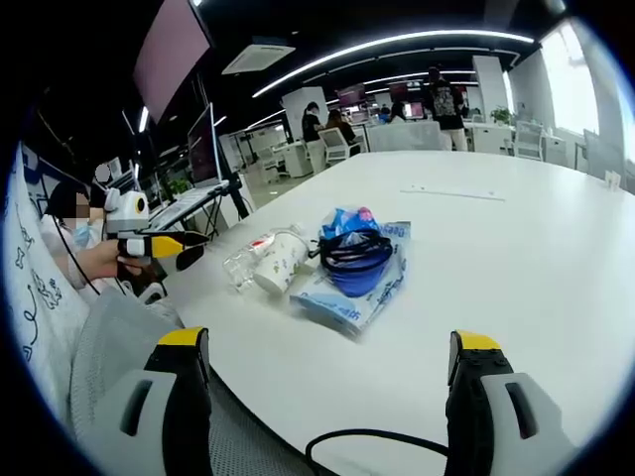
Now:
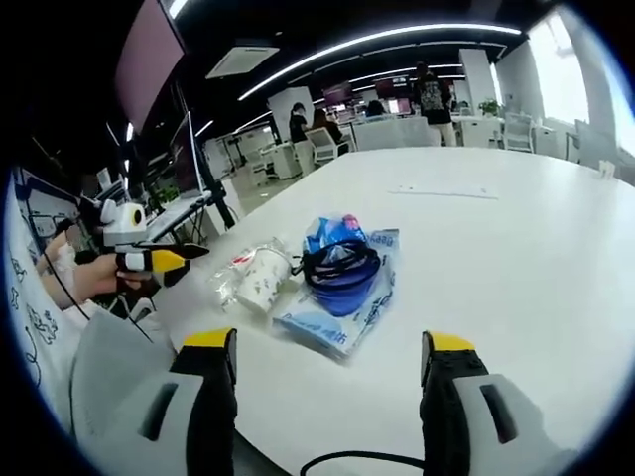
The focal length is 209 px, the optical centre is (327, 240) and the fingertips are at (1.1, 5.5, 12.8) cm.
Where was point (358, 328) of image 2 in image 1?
[371, 307]
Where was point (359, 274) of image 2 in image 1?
[373, 259]
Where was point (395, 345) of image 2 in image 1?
[405, 324]
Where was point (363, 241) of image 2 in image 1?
[377, 231]
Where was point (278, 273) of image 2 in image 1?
[296, 255]
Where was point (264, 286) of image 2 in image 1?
[282, 266]
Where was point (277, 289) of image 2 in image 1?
[294, 270]
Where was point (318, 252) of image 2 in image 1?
[334, 238]
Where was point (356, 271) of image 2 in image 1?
[370, 256]
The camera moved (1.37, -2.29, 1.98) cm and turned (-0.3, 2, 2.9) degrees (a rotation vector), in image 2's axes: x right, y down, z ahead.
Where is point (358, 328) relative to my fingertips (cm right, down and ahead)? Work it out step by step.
Same point in image 1: (371, 307)
Lens distortion: too large to triangulate
Depth ≈ 21.6 cm
Right of the camera ≈ 3.4 cm
Down from the camera ≈ 9.8 cm
Offset = (right, down, depth) - fingertips = (3.4, 9.8, 21.6) - (1.1, 5.5, 12.8) = (2.3, 4.3, 8.8) cm
Between the fingers? no
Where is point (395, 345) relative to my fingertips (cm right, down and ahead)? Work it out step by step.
Same point in image 1: (405, 324)
Lens distortion: too large to triangulate
Depth ≈ 19.5 cm
Right of the camera ≈ 7.2 cm
Down from the camera ≈ 11.2 cm
Offset = (right, down, depth) - fingertips = (7.2, 11.2, 19.5) - (1.1, 5.5, 12.8) = (6.1, 5.7, 6.7) cm
Between the fingers? no
